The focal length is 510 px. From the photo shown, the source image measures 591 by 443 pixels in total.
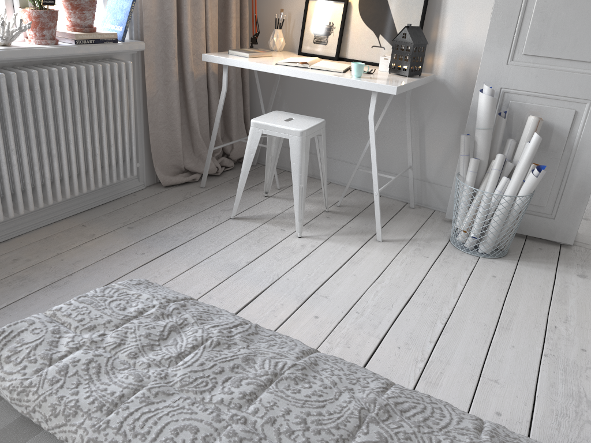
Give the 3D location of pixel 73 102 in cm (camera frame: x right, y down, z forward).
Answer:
(-101, -53, 233)

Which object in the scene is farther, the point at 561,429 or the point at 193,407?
the point at 561,429

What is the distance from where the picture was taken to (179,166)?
121 inches

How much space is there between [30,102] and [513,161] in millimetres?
2244

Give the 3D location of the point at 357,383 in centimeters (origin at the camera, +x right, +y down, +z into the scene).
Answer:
(10, 25, 79)

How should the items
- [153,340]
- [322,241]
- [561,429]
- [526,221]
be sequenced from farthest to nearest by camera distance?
[526,221], [322,241], [561,429], [153,340]

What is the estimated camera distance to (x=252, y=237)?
8.27ft

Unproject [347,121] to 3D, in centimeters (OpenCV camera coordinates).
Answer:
(32, -61, 318)

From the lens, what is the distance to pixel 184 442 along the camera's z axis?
2.09 ft

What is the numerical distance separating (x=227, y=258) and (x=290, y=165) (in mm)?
1324

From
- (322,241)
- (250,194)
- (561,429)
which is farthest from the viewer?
(250,194)

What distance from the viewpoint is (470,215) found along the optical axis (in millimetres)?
2566

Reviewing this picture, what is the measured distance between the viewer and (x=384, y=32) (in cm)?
282

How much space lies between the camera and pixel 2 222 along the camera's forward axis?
2.28 m

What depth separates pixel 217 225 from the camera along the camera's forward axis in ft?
8.59

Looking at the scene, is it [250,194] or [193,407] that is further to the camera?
[250,194]

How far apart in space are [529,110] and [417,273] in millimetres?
1022

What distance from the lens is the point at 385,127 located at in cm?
307

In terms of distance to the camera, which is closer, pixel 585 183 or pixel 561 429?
pixel 561 429

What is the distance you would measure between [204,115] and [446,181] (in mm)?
1488

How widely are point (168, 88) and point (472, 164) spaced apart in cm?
166

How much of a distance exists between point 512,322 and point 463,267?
431mm

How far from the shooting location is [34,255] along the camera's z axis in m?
2.18
